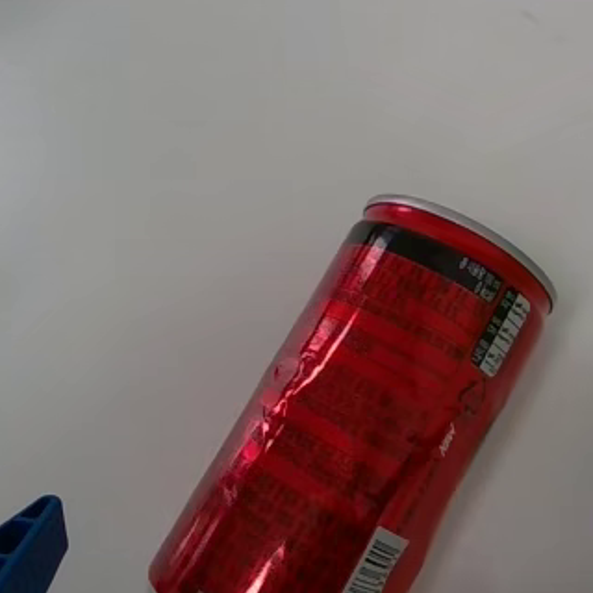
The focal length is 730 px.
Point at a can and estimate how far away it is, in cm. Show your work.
Position in the image: (354, 438)
Opposite edges: (252, 398), (447, 505)
Apparent size = √((447 − 252)² + (505 − 398)²) = 222 px
True size ≈ 4.8 cm
Distance = focal length × true size / apparent size = 730 × 4.8 / 222 = 15.8 cm
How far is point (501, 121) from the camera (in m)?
0.22
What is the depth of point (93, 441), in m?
0.21
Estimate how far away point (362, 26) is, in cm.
23.7
